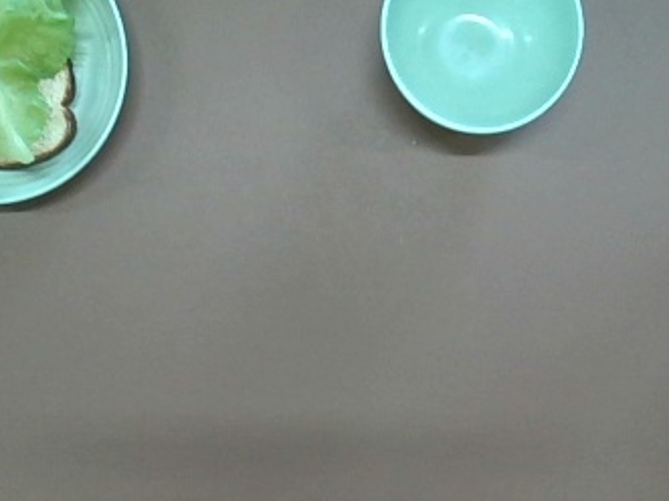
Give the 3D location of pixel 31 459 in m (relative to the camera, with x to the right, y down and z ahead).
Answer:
(-0.229, 0.158, 0.579)

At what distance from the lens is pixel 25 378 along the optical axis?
58.0cm

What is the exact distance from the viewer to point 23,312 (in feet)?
1.91

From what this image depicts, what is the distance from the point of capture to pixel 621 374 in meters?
0.58

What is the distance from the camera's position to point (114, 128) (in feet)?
1.92

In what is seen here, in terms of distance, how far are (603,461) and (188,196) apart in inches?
14.57

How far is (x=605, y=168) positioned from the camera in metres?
0.59

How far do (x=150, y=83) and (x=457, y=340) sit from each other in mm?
292

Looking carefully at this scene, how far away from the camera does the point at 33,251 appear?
22.95 inches

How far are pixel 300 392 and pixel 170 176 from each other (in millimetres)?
185

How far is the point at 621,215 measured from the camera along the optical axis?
0.58m

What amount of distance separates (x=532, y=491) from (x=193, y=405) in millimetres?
267

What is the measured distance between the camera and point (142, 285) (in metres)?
0.58

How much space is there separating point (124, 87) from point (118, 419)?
24.0 cm

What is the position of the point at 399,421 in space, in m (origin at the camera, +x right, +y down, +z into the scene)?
(0.049, 0.129, 0.580)

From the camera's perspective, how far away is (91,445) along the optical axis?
0.58 meters

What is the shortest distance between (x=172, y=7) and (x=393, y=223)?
22.1cm

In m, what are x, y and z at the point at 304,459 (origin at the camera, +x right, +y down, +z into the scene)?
(-0.023, 0.158, 0.579)
